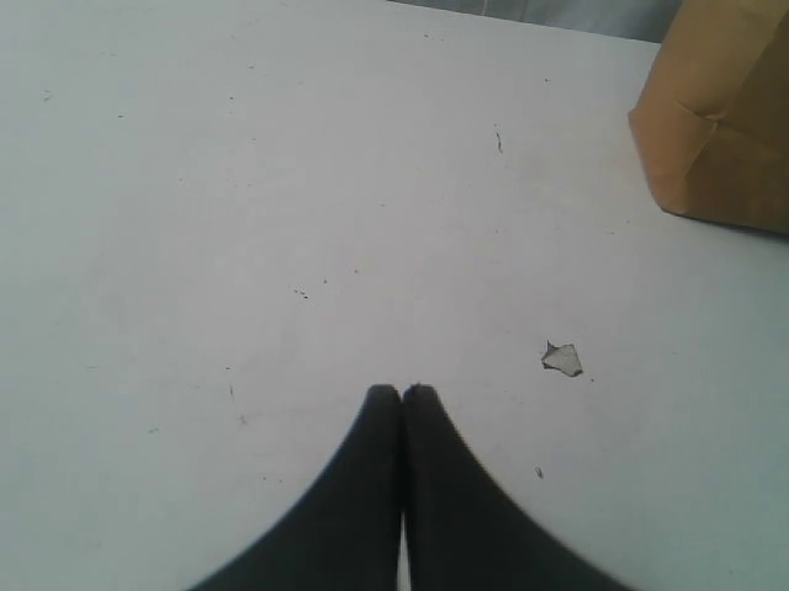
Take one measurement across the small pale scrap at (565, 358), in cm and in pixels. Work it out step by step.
Actual size ≈ 1.7 cm
Endpoints: (546, 352), (579, 363)
Size in pixels = √((579 - 546)² + (363 - 352)²) = 35 px
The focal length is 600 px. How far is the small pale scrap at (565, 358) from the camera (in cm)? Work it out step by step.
Distance = focal length · actual size / size in pixels = 600 · 1.7 / 35 = 29.1 cm
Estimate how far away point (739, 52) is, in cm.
34.2
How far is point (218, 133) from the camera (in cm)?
41.4
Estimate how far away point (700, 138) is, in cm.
37.8
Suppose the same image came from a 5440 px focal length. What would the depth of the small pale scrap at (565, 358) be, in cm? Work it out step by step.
Distance = focal length · actual size / size in pixels = 5440 · 1.7 / 35 = 264.2 cm
